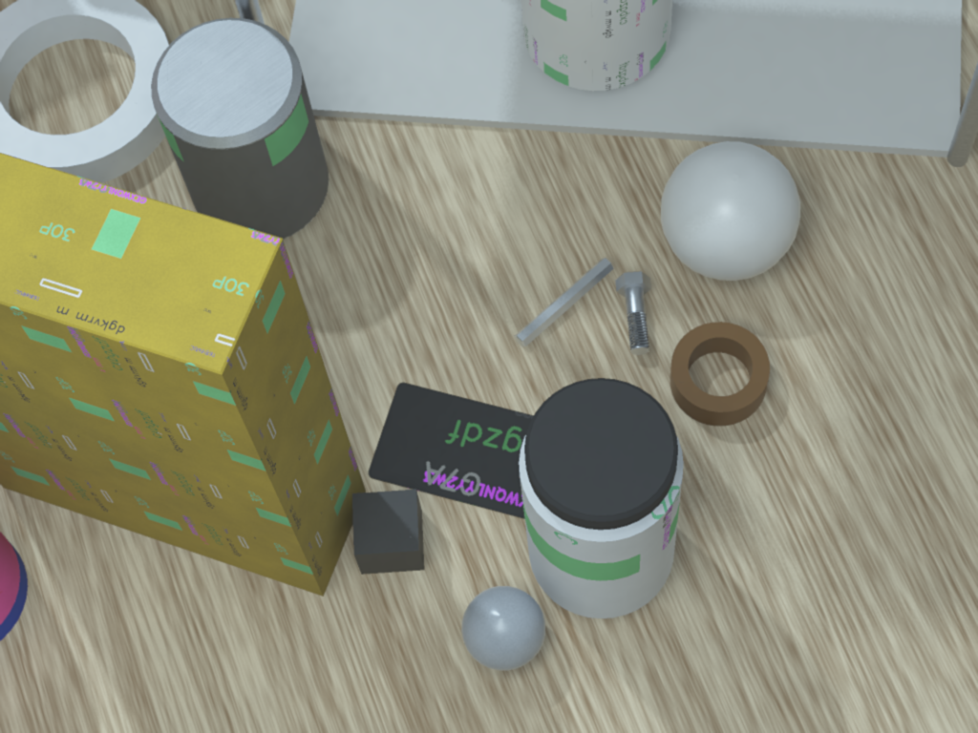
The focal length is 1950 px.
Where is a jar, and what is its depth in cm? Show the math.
Location: (601, 496)
Opposite edges: (522, 498), (679, 498)
Size in the image = 679 - 522 = 157 px
True size ~ 6.7 cm
Depth = focal length * true size / size in the image = 1950 * 6.7 / 157 = 83.2 cm
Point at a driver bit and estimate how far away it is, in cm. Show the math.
Location: (563, 302)
Opposite edges: (519, 342), (609, 261)
Size in the image = sqrt((609 - 519)**2 + (342 - 261)**2) = 121 px
True size ~ 6.5 cm
Depth = focal length * true size / size in the image = 1950 * 6.5 / 121 = 104.8 cm
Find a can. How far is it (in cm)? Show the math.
Location: (242, 125)
Opposite edges: (171, 150), (312, 112)
Size in the image = sqrt((312 - 171)**2 + (150 - 112)**2) = 146 px
True size ~ 7.2 cm
Depth = focal length * true size / size in the image = 1950 * 7.2 / 146 = 96.2 cm
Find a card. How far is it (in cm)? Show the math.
Location: (453, 449)
Opposite edges: (445, 497), (471, 399)
Size in the image = sqrt((471 - 445)**2 + (497 - 399)**2) = 101 px
True size ~ 5.3 cm
Depth = focal length * true size / size in the image = 1950 * 5.3 / 101 = 102.3 cm
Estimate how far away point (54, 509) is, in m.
0.978
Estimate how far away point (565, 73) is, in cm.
103.4
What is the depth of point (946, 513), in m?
0.952
